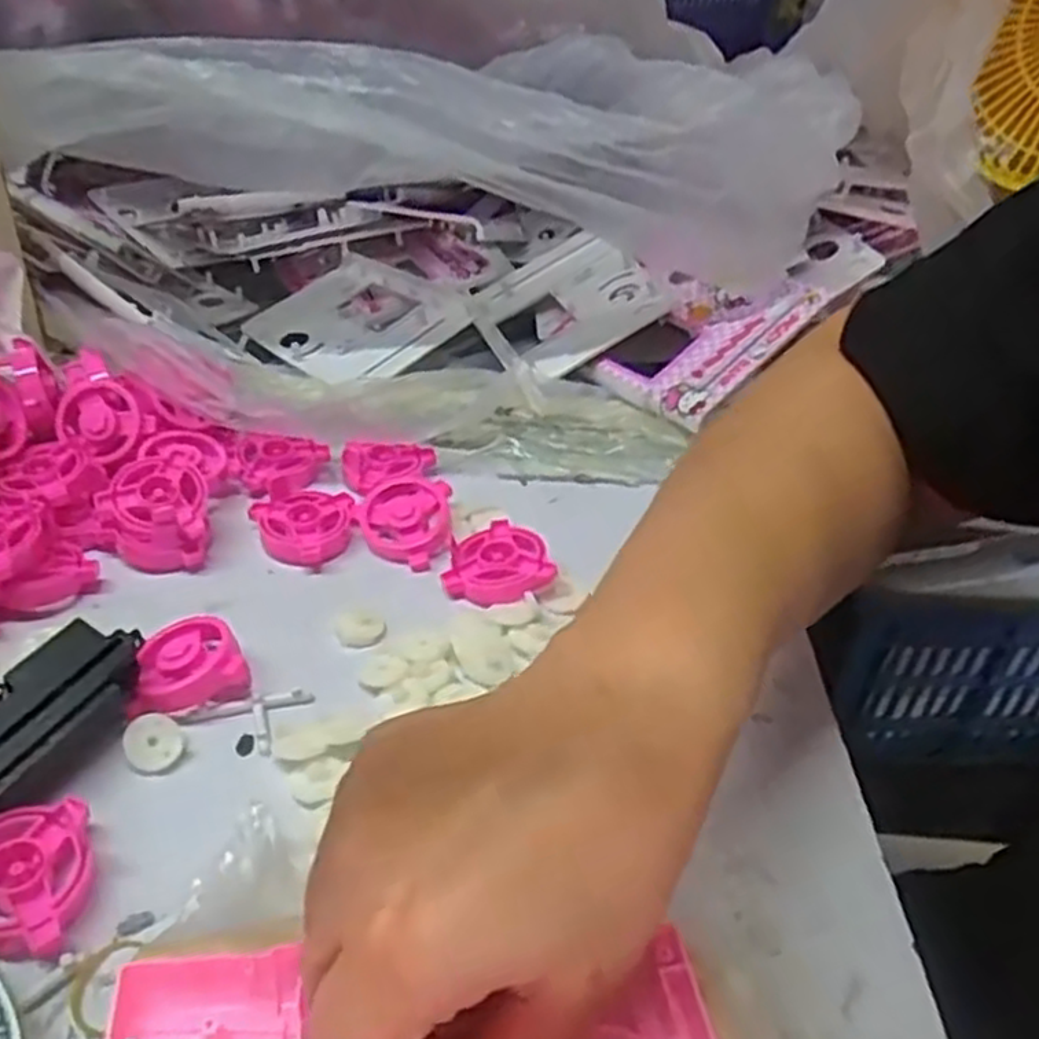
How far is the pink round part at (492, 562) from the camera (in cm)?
46.0
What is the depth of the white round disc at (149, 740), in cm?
36.7
